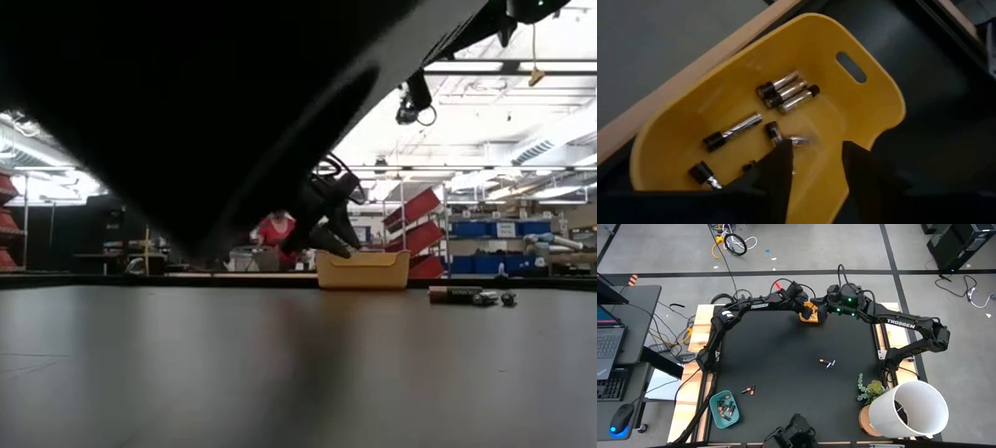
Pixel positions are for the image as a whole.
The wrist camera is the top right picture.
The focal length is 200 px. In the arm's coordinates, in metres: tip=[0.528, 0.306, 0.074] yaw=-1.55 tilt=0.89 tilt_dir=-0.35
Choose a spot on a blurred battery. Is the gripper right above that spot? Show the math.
Blurred battery: at (798, 142)
Where the gripper would land: (780, 168)
Offset right in the image ≈ 0.012 m
Offset up in the image ≈ 0.022 m
Image right, in the arm's axes = (cos(yaw), sin(yaw)) = (cos(-1.55), sin(-1.55)) = (0.021, -1.000)
Image up, in the arm's axes = (-sin(yaw), cos(yaw)) = (1.000, 0.021)
Move = offset right × image right + offset up × image up = 0.012 × (0.021, -1.000) + 0.022 × (1.000, 0.021) = (0.022, -0.012) m
Target = tip + move = (0.528, 0.306) + (0.022, -0.012) = (0.550, 0.294) m
Length of the move = √(0.022² + (-0.012)²) = 0.025 m
Lined up (within 0.02 m)? 0.025 ≥ 0.02, so no
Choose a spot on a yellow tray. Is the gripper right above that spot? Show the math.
Yellow tray: at (871, 81)
Where the gripper would land: (780, 168)
Offset right in the image ≈ 0.054 m
Offset up in the image ≈ 0.063 m
Image right, in the arm's axes = (cos(yaw), sin(yaw)) = (cos(-1.55), sin(-1.55)) = (0.021, -1.000)
Image up, in the arm's axes = (-sin(yaw), cos(yaw)) = (1.000, 0.021)
Move = offset right × image right + offset up × image up = 0.054 × (0.021, -1.000) + 0.063 × (1.000, 0.021) = (0.064, -0.053) m
Target = tip + move = (0.528, 0.306) + (0.064, -0.053) = (0.592, 0.253) m
Length of the move = √(0.064² + (-0.053)²) = 0.083 m
Lined up (within 0.02 m)? 0.083 ≥ 0.02, so no
